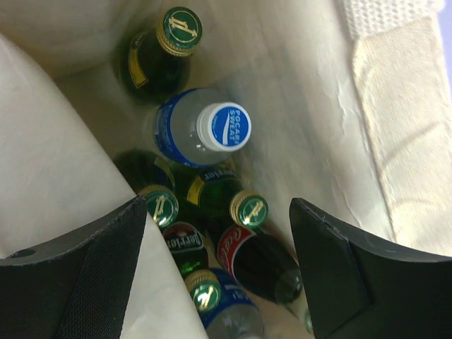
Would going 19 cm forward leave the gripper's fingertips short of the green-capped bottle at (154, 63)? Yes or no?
No.

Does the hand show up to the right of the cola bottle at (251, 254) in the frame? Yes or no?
No.

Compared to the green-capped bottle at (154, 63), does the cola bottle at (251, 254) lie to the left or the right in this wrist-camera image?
Right.

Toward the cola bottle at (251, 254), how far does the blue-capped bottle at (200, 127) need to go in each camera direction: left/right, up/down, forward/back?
Right 3.9 cm, down 10.1 cm, forward 6.6 cm.

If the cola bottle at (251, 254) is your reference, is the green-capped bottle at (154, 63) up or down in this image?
Up.

